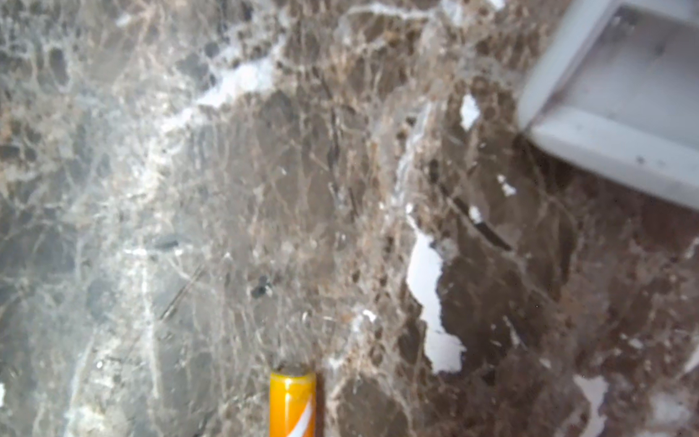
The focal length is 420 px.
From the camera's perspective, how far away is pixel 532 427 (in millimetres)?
101

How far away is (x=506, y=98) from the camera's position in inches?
4.21

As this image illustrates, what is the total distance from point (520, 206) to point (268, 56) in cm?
6.8

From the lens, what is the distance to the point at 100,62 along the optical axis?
0.10 meters

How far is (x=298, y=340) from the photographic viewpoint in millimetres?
95

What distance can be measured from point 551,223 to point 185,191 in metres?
0.09

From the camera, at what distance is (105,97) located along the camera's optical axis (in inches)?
3.74

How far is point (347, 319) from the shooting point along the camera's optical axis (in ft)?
0.32

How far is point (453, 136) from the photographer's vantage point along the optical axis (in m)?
0.10

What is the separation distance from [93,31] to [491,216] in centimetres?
10.3

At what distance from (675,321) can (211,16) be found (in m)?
0.13

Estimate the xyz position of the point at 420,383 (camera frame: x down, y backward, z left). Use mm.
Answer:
(37, -98, -16)

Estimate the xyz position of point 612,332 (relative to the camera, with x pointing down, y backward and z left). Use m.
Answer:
(0.025, -0.105, -0.060)

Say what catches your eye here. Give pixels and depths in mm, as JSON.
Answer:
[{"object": "battery", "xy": [292, 423], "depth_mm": 84}]

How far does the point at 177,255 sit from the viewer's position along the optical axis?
9.4cm
